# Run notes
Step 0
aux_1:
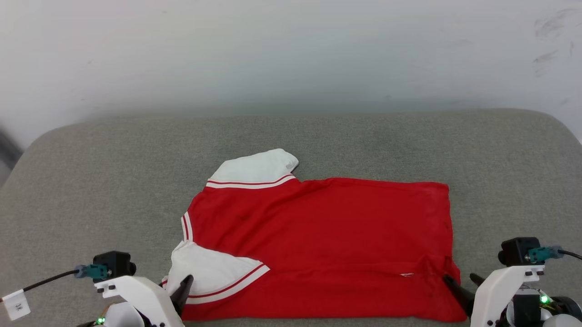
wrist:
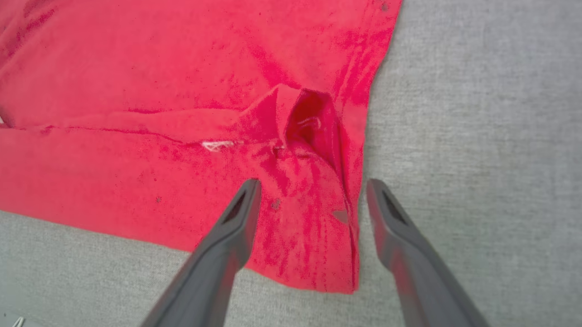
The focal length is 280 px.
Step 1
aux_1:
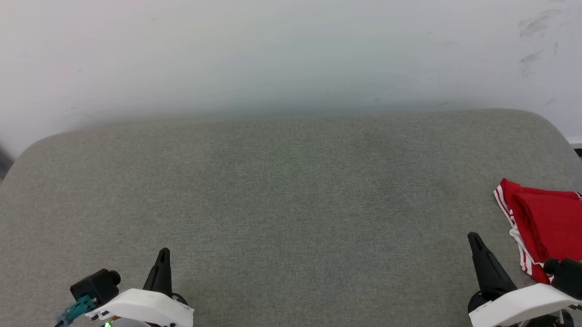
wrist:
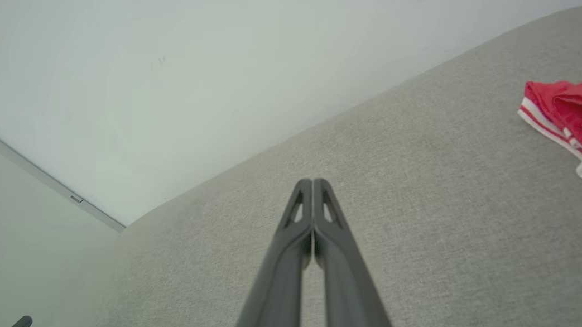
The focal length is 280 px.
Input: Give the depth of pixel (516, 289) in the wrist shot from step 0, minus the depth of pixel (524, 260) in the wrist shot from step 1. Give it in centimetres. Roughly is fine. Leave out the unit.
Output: -5
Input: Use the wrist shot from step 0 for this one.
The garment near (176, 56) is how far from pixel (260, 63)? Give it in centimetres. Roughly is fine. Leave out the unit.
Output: 6
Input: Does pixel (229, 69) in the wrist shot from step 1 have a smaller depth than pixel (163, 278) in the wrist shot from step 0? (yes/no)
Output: No.
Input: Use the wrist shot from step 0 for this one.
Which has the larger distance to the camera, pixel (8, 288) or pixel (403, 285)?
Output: pixel (8, 288)
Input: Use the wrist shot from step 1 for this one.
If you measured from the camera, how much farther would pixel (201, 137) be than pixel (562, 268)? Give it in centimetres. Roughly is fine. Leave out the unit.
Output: 64
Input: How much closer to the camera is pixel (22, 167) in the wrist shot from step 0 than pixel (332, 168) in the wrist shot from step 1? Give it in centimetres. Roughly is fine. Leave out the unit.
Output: 15
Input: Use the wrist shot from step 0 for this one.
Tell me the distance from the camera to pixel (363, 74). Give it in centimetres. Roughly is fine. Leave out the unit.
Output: 14
